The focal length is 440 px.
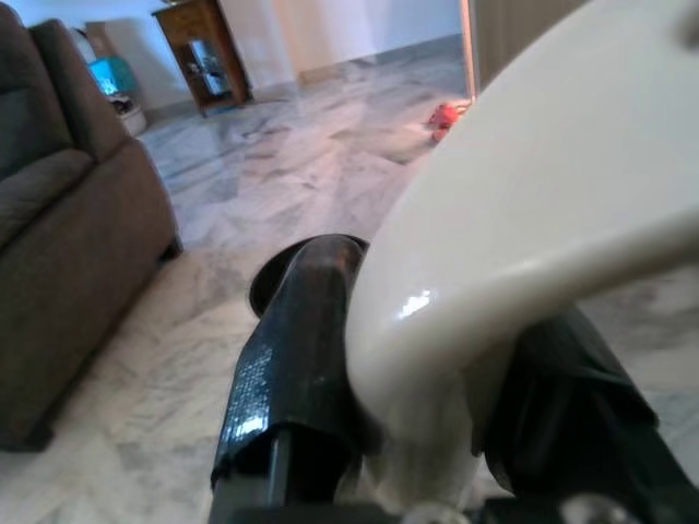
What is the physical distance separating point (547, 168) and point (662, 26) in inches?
0.99

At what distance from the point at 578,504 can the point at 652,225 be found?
0.039m

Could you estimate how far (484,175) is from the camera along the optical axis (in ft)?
0.235

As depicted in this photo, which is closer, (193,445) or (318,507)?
(318,507)

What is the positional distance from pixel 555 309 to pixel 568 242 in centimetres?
1.1

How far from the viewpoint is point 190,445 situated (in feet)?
3.255

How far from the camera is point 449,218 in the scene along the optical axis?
7.3 centimetres

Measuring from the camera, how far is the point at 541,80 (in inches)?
2.86

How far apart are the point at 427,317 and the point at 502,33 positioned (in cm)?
109.5

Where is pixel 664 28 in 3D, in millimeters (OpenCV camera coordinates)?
(44, -32, 63)

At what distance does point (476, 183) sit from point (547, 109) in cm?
1.6

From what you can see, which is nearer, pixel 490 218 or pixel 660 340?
pixel 490 218

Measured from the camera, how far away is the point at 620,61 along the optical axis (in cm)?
6.4

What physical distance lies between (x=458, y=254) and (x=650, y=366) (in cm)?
101.2

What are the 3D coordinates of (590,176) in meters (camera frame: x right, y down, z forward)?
(0.033, -0.011, 0.060)

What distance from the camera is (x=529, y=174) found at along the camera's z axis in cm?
6.6

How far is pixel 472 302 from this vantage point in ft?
0.213

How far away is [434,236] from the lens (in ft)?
0.242

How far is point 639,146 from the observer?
0.189 feet

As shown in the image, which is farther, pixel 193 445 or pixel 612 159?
pixel 193 445

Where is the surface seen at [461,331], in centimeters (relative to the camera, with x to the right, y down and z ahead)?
(1.7, 1.1, 6.7)
